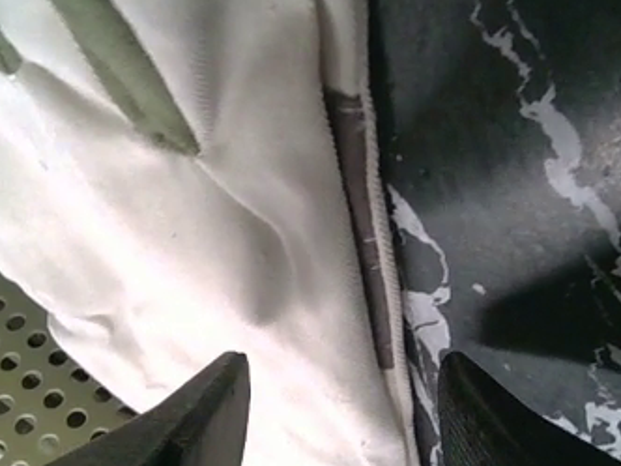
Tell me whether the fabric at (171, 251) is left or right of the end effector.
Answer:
Left.
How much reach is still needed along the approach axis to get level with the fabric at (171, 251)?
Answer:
0.017 m.
